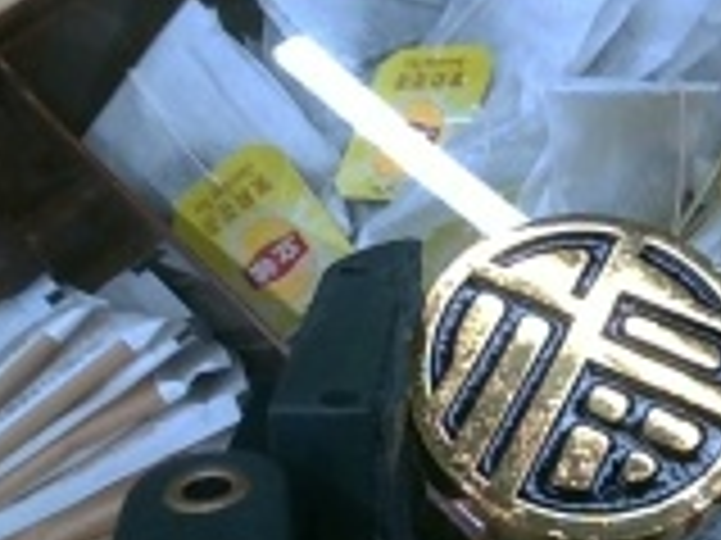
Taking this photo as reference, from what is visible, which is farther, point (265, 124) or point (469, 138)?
point (265, 124)

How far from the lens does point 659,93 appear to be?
0.532 feet

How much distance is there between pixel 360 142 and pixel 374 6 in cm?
3.0

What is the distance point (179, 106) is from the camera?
19.1 cm

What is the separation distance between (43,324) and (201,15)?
0.064 metres

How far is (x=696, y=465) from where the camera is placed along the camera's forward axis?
0.083 m

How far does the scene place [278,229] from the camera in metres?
0.182

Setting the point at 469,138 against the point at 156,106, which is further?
the point at 156,106

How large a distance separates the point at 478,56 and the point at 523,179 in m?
0.028

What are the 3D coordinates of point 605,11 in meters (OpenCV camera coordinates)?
(0.044, -0.046, 0.172)

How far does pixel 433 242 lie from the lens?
0.506 ft

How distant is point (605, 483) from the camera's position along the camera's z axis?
0.084 m

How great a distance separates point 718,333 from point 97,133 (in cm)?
14.7

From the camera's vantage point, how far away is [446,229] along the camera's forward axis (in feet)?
0.510

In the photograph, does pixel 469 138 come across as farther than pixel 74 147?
No

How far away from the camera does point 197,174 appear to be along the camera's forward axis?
0.187 m

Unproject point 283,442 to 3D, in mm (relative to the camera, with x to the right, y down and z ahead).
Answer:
(-5, 12, 73)

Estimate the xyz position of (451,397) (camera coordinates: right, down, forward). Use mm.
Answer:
(9, 12, 91)

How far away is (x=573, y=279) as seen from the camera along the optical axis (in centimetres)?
9.5

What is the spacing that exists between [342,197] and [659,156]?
5.8 cm

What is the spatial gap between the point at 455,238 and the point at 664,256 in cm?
6.3
